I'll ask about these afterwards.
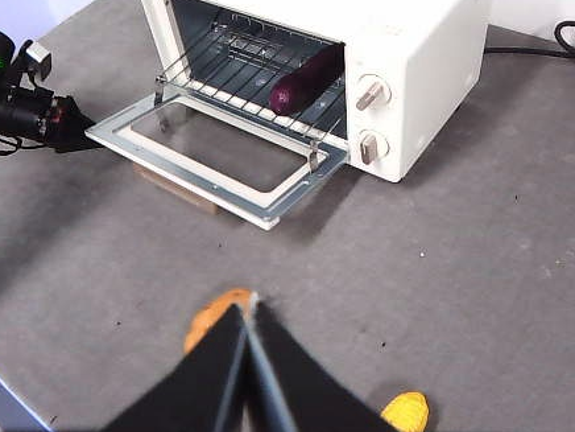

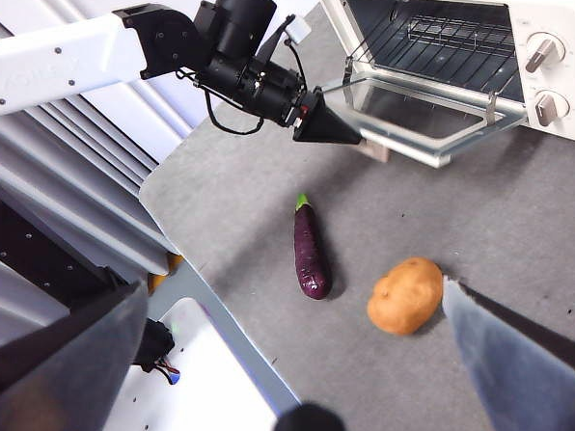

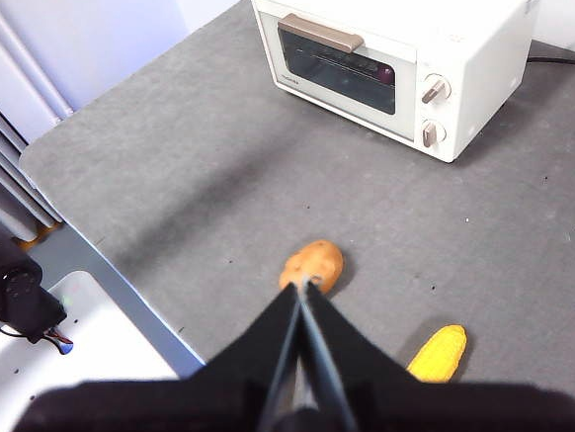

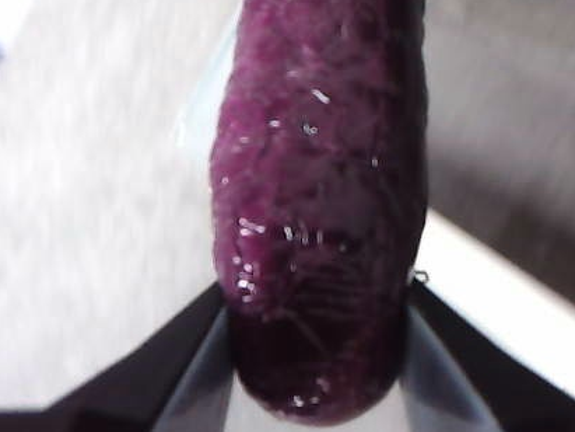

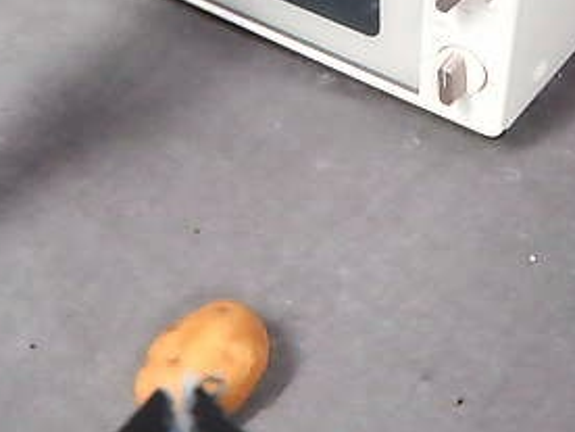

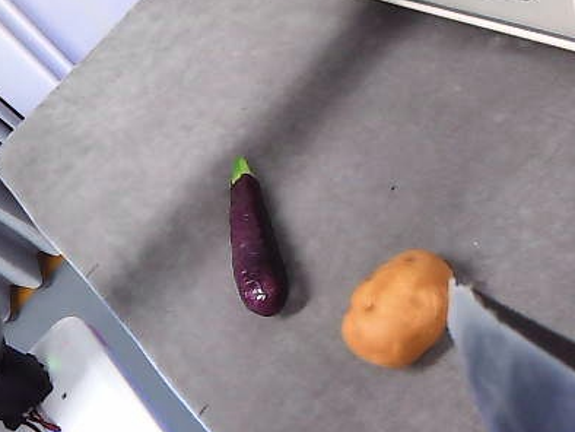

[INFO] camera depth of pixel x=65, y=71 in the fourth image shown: 0.498 meters
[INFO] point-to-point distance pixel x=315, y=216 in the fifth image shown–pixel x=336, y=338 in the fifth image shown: 0.099 meters
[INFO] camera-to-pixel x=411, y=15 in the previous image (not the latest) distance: 0.625 meters
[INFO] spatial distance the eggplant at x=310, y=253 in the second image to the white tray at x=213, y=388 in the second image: 0.212 meters
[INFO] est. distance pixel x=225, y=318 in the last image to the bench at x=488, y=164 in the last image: 0.259 meters
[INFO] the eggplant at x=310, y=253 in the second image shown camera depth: 0.564 meters
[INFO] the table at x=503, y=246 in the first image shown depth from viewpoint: 0.647 meters
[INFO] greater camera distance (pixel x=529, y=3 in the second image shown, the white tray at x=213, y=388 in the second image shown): The white tray at x=213, y=388 in the second image shown
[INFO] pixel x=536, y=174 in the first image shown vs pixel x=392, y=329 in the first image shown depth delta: 0.106 meters
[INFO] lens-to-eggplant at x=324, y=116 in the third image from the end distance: 0.106 meters
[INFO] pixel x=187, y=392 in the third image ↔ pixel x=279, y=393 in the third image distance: 0.037 meters
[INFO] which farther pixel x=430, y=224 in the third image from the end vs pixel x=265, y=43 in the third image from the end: Pixel x=430, y=224 in the third image from the end
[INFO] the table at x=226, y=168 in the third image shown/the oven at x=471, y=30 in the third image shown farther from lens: The table
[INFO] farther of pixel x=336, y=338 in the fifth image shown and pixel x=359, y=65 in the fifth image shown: Pixel x=359, y=65 in the fifth image shown
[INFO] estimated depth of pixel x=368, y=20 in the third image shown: 0.565 meters
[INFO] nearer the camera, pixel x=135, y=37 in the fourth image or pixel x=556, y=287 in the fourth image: Pixel x=556, y=287 in the fourth image
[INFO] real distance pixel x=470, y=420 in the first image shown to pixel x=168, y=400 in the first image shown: 0.508 meters
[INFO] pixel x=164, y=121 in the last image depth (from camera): 0.763 meters
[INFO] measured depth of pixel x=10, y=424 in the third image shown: 0.555 meters
